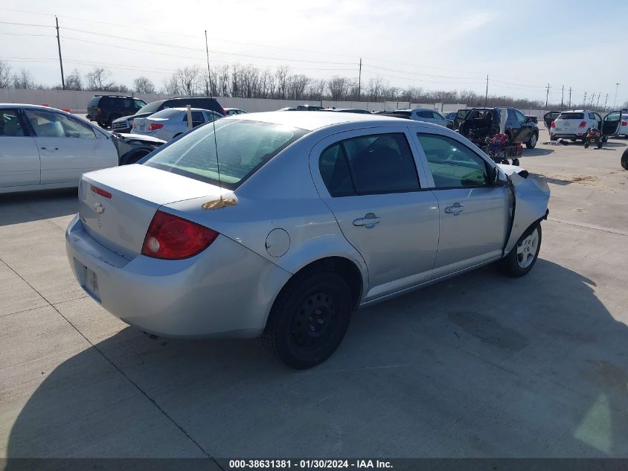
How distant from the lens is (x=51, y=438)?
2556mm

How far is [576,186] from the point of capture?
36.3ft

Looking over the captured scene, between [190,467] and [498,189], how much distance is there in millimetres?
3471

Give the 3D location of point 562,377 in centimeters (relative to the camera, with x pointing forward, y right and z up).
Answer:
(332, 171, -98)

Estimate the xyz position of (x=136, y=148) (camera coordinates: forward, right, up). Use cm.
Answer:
(891, -329, 161)

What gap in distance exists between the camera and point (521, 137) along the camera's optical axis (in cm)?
1871

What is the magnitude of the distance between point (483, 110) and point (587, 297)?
13589 millimetres

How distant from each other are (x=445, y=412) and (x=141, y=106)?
77.9 feet

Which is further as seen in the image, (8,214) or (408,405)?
(8,214)

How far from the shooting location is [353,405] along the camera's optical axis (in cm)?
291

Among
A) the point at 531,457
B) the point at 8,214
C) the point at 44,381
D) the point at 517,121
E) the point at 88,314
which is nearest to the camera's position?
the point at 531,457

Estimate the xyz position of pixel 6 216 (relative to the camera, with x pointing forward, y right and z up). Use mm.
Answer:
(6871, -4392, 266)

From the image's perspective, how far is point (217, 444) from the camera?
256 centimetres

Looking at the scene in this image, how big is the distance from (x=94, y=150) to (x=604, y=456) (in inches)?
321

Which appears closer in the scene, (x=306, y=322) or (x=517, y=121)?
(x=306, y=322)

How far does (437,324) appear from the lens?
4.04 meters

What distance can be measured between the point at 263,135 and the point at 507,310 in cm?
270

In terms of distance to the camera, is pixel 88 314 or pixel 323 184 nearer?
pixel 323 184

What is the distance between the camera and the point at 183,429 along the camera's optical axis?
2.66 meters

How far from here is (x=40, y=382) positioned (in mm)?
3037

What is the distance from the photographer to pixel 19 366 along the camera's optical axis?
3.20 m

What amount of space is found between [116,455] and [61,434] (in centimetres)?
38

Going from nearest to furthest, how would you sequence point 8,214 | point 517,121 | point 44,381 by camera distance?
point 44,381
point 8,214
point 517,121
